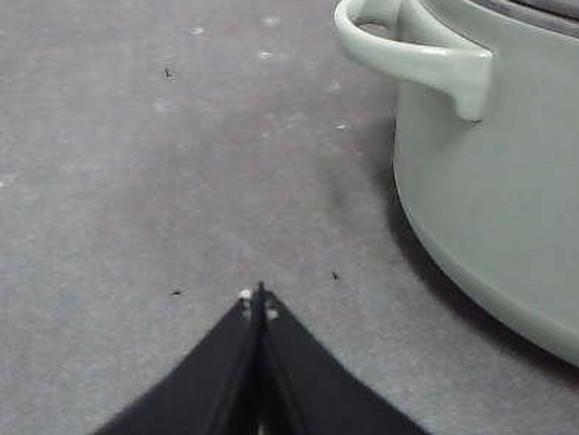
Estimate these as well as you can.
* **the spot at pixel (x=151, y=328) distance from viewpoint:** 29.1 cm
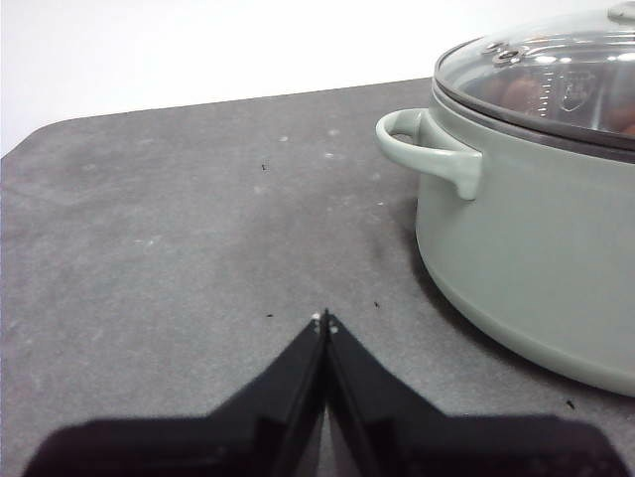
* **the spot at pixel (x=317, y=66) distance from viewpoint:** 73.6 cm
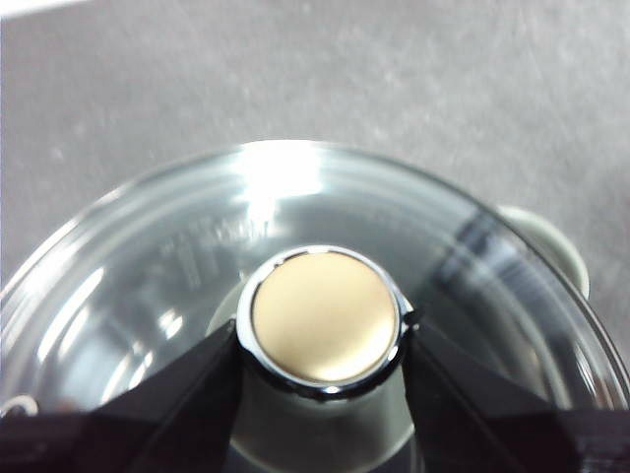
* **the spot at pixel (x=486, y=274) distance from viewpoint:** 20.9 cm
